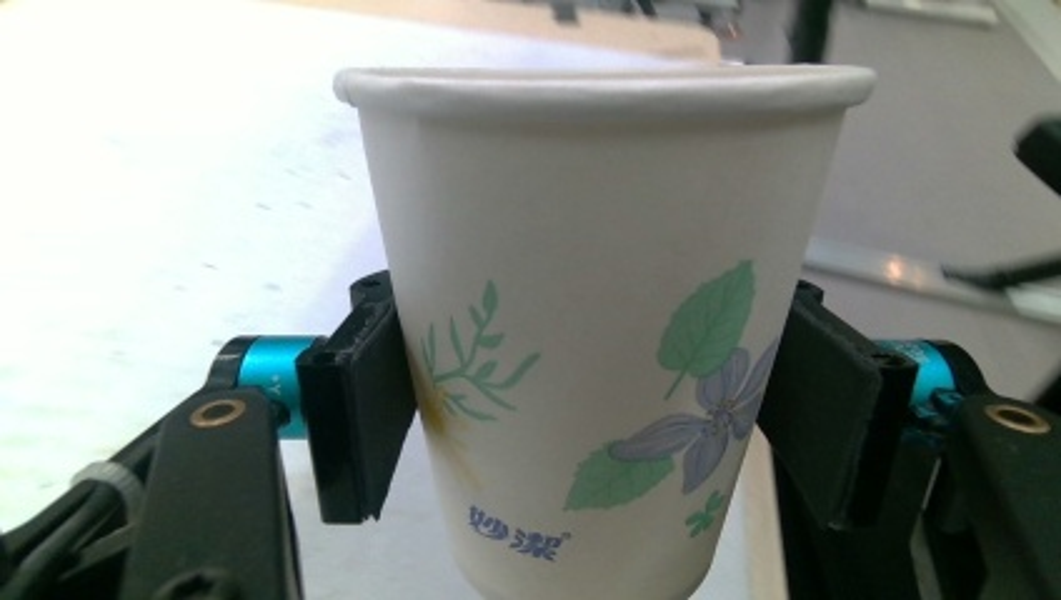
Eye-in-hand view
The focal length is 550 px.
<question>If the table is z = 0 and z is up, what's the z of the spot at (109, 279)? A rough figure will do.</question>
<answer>0 in.</answer>
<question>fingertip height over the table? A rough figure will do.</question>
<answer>3 in.</answer>
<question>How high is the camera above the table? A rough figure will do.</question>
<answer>7 in.</answer>
